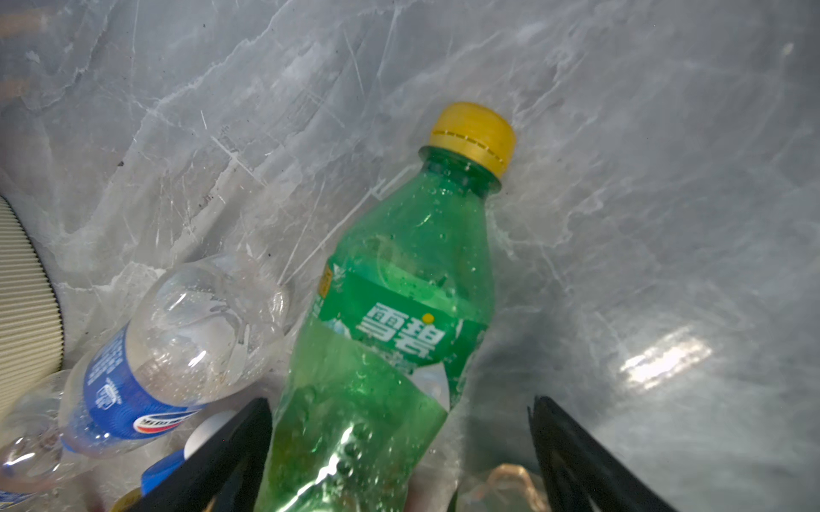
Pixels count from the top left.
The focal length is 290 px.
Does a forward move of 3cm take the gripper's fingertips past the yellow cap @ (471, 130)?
no
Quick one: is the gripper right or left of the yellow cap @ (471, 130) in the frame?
left
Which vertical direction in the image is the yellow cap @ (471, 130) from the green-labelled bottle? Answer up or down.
up
